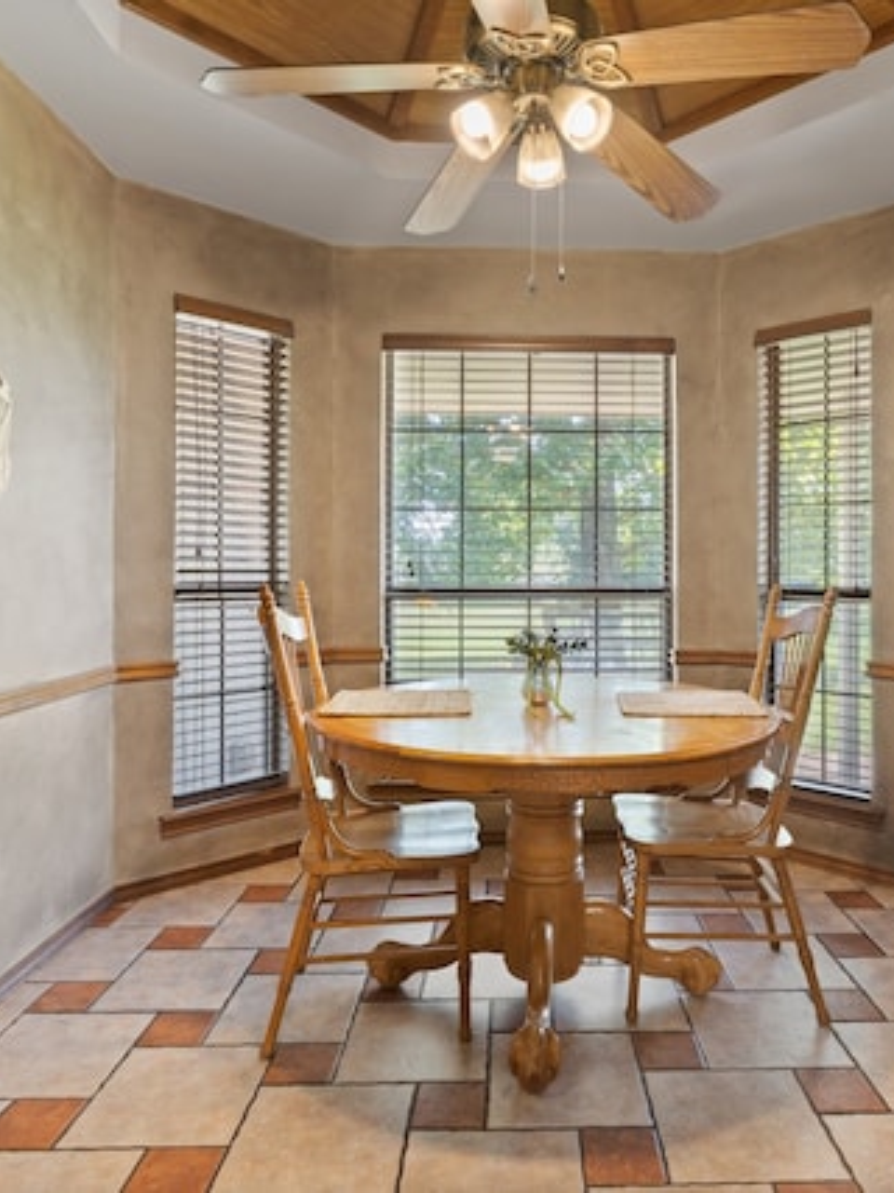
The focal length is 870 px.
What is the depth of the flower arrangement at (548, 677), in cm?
232.6
